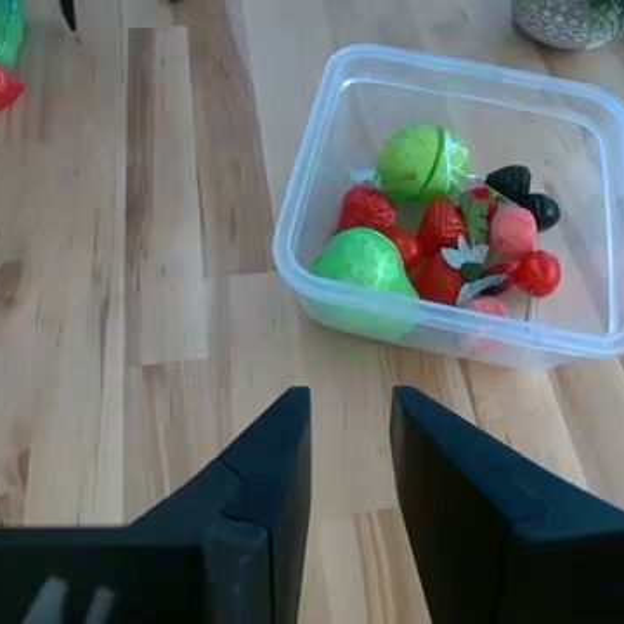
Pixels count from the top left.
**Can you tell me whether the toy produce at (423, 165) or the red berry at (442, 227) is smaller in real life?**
red berry

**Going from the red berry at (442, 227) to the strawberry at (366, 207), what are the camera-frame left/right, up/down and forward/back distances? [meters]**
0.040 to the left, 0.014 up, 0.012 forward

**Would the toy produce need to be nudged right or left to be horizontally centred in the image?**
left

